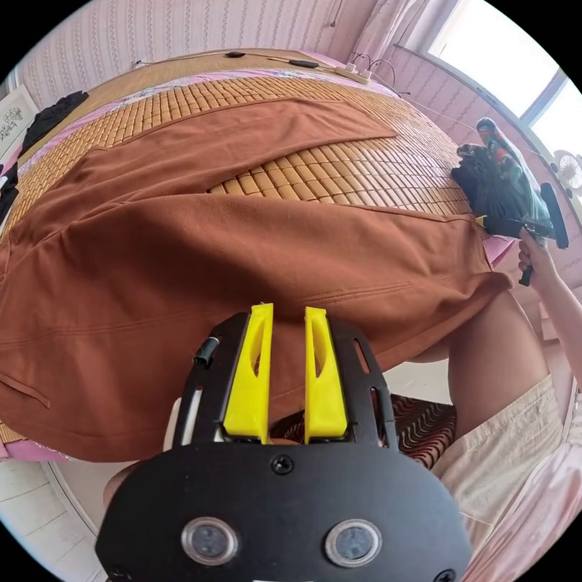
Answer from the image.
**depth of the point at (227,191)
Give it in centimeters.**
roughly 26.9 cm

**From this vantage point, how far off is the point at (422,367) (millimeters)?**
roughly 833 mm

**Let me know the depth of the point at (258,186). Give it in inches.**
roughly 11.1 in

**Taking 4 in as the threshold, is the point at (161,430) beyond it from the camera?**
yes

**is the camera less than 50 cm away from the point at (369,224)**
yes

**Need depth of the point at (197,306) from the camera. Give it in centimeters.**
roughly 19.0 cm

